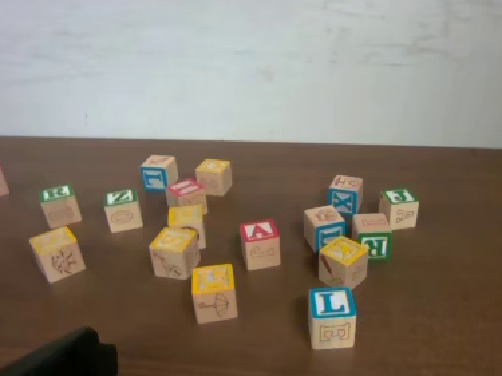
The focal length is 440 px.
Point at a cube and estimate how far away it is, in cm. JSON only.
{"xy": [329, 301], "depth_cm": 30.2}
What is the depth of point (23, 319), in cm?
32.6
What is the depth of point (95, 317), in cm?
32.8
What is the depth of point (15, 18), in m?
0.56
